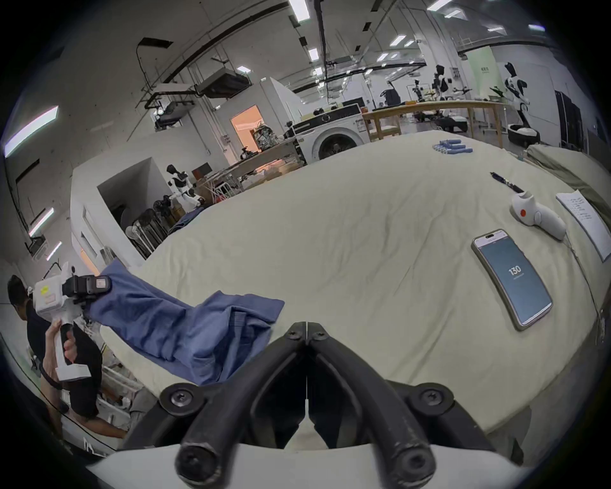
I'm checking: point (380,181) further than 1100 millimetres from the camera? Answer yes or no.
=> no
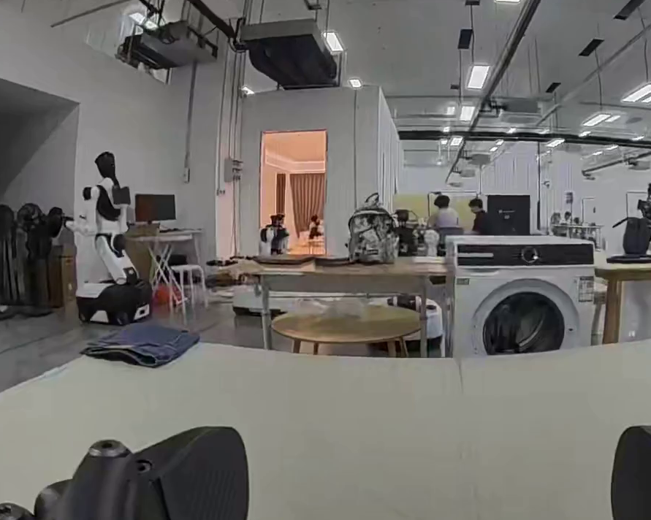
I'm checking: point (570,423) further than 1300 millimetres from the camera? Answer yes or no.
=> no
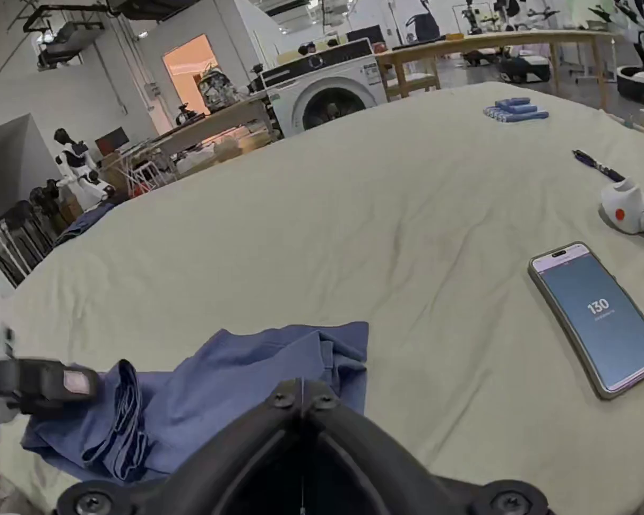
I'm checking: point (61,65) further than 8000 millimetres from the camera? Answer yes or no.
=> no
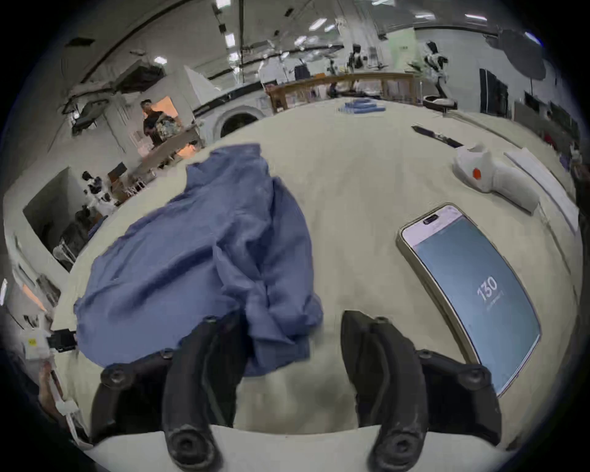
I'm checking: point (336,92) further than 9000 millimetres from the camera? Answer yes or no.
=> no
